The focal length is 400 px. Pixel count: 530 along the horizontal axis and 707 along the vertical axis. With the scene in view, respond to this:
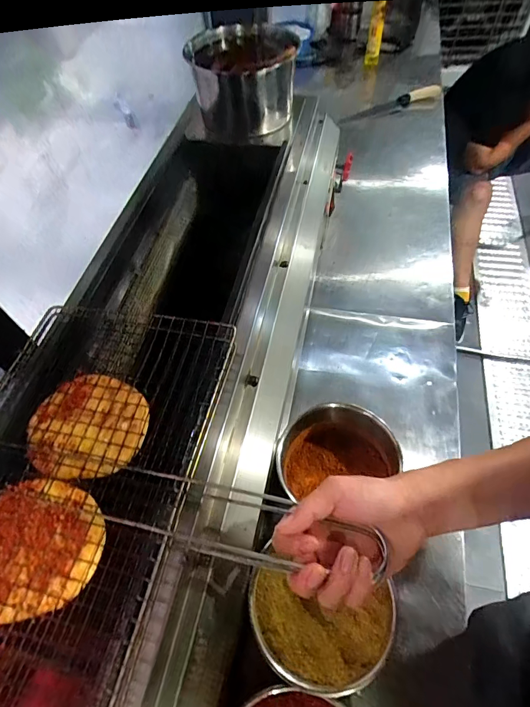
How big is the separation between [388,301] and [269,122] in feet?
1.308

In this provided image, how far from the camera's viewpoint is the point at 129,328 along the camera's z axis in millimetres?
599

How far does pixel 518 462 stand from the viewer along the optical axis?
0.336 metres

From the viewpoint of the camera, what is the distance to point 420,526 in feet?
1.069

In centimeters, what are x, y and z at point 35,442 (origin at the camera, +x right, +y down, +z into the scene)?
(-22.5, 8.7, 39.0)

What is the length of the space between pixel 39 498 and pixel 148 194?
48.2cm

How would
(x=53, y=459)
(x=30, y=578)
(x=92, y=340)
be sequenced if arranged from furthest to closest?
(x=92, y=340), (x=53, y=459), (x=30, y=578)

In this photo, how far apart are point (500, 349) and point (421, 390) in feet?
3.287

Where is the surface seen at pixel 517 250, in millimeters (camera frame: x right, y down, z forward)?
(1035, -423, 1628)

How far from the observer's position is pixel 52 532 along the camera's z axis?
1.116 feet

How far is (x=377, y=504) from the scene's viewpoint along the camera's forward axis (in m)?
0.322

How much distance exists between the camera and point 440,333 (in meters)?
0.714

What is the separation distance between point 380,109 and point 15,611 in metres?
1.144

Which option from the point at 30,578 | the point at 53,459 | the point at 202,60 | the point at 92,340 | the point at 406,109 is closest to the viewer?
the point at 30,578

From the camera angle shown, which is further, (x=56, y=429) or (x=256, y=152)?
(x=256, y=152)

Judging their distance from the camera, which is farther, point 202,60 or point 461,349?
point 461,349

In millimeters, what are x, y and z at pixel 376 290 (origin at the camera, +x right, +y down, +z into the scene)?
(212, -121, 759)

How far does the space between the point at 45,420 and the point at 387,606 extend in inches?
16.14

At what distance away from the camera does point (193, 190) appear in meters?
0.782

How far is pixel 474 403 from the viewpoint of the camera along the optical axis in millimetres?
1372

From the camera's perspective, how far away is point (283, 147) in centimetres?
68.9

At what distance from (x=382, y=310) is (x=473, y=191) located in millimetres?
889

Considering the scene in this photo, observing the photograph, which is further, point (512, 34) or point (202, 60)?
point (512, 34)
